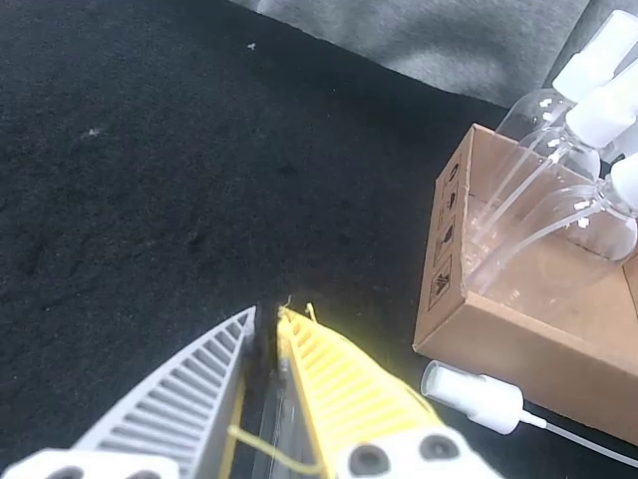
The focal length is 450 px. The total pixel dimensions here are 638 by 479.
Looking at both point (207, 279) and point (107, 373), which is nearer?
point (107, 373)

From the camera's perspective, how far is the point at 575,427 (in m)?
0.24

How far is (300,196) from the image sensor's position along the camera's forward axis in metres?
0.30

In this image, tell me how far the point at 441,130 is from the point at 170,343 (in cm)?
30.0

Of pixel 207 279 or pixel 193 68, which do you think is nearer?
pixel 207 279

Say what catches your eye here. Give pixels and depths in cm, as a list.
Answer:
- cardboard box [449, 270]: 23.2 cm

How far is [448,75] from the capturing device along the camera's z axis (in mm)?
565

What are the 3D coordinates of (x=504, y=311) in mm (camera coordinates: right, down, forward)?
(87, 34, 202)

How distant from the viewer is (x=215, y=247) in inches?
9.82

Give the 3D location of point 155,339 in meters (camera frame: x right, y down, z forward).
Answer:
(-0.070, 0.048, 0.207)

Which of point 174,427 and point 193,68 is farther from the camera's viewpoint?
point 193,68

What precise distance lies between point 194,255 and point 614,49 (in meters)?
0.24

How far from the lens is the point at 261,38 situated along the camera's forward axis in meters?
0.42

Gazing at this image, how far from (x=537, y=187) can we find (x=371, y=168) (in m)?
0.12

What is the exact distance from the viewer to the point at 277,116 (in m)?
0.35

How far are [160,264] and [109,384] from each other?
64 mm

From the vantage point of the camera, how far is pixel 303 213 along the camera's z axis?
0.29 metres

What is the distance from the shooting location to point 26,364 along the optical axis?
186 mm
